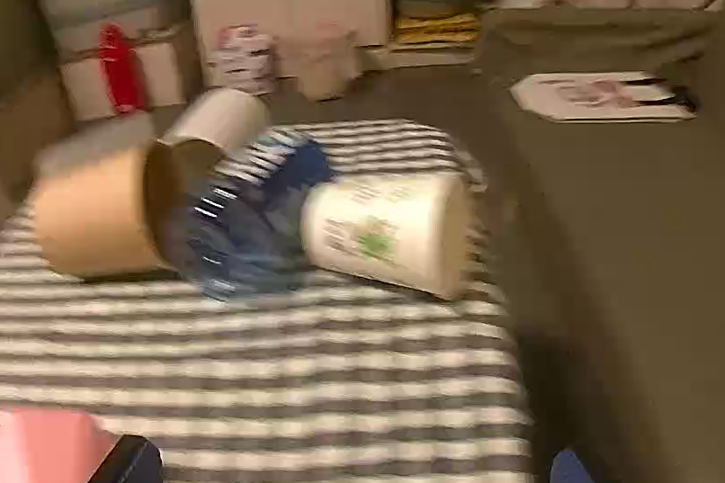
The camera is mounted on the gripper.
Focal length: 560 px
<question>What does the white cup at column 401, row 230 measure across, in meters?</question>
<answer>0.058 m</answer>
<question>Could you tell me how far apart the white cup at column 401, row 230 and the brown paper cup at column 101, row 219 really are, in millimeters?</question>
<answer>184 mm</answer>
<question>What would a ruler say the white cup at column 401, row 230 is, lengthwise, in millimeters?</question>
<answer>95 mm</answer>
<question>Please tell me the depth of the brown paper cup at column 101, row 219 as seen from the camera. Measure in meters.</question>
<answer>0.315 m</answer>
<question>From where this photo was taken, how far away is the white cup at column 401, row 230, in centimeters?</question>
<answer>29.0 cm</answer>
